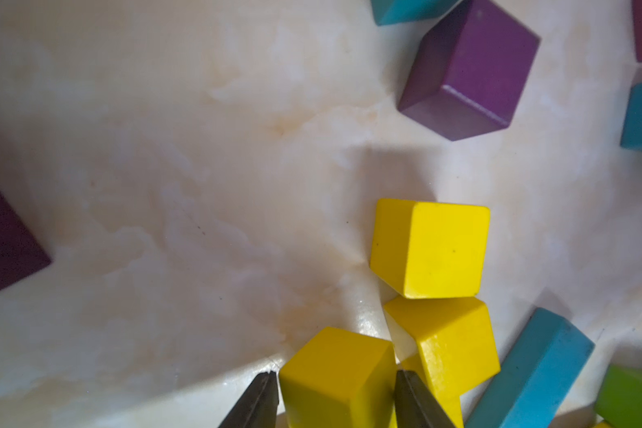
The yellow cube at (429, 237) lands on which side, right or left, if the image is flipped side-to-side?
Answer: Left
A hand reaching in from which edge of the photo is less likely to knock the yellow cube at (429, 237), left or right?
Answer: Left
